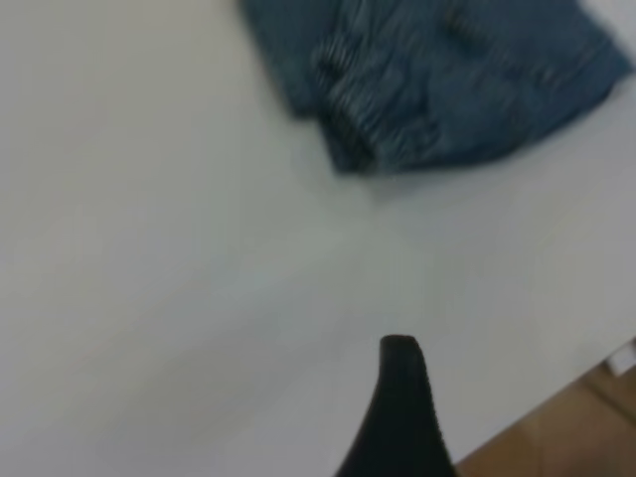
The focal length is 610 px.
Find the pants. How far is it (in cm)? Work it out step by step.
Location: (437, 69)
Opposite edges: (280, 86), (613, 86)
Size in the image = 613 - 280 = 333 px
Real size ≈ 27.3 cm
Depth = focal length × real size / size in the image = 610 × 27.3 / 333 = 50.0 cm
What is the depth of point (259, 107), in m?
0.533
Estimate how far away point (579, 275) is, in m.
0.461
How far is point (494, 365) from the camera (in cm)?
42.9
